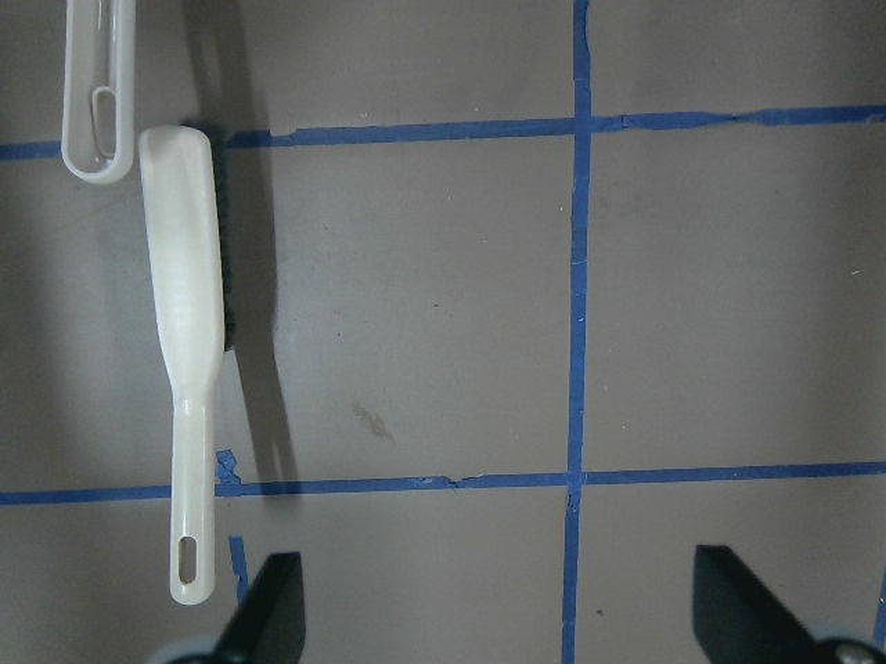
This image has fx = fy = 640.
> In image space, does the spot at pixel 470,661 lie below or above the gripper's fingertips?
below
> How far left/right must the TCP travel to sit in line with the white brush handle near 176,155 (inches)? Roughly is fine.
6 to the left
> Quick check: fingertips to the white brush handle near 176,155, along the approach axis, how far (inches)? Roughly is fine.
8
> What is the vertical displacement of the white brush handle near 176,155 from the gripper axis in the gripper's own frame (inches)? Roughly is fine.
5 up
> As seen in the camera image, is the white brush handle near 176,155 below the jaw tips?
no
